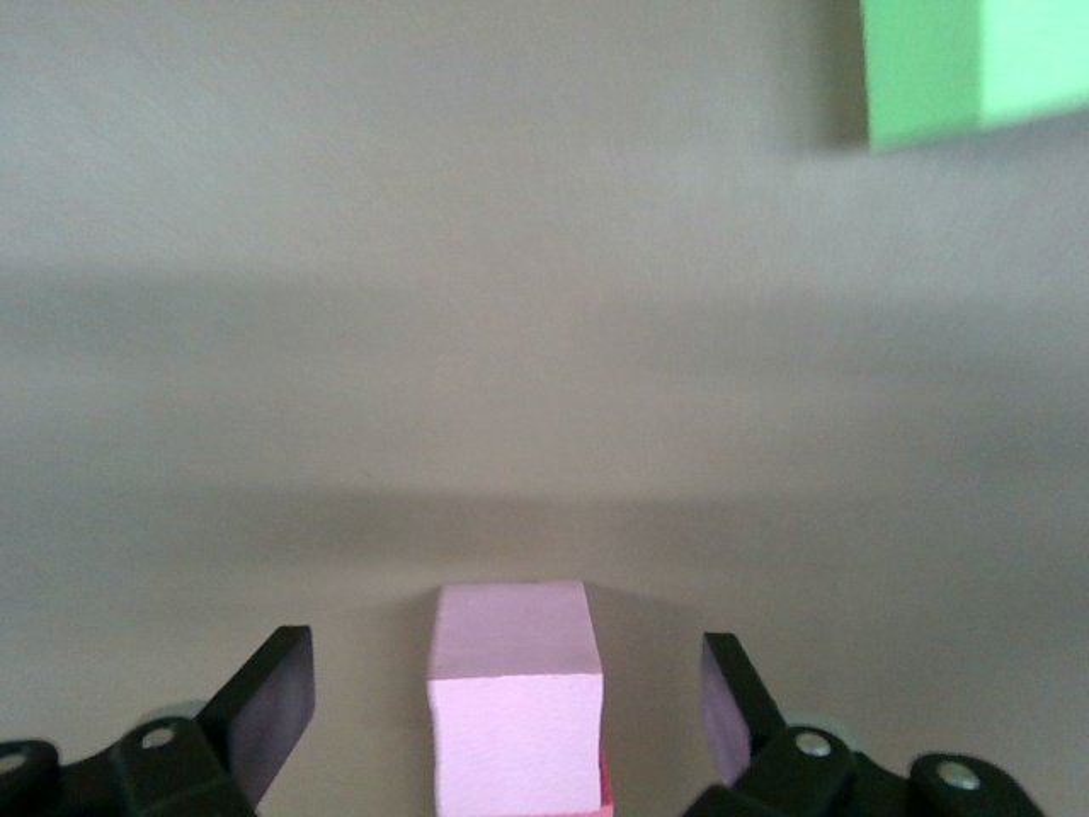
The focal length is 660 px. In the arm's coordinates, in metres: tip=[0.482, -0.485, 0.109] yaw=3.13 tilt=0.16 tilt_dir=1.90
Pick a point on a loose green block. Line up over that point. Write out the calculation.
Loose green block: pixel (970, 68)
Where the gripper would land: (510, 502)
Error right in the picture: about 0.140 m
Error up in the picture: about 0.150 m
Picture right, in the arm's axes = (cos(yaw), sin(yaw)) = (cos(3.13), sin(3.13)) = (-1.000, 0.012)
Picture up, in the arm's axes = (-sin(yaw), cos(yaw)) = (-0.012, -1.000)
Move = error right * picture right + error up * picture up = 0.140 * (-1.000, 0.012) + 0.150 * (-0.012, -1.000) = (-0.142, -0.148) m
Goal = tip + move = (0.482, -0.485) + (-0.142, -0.148) = (0.340, -0.633) m
Distance to move = sqrt((-0.142)^2 + (-0.148)^2) = 0.205 m
Already lined up (within 0.02 m)? 0.205 >= 0.02, so no
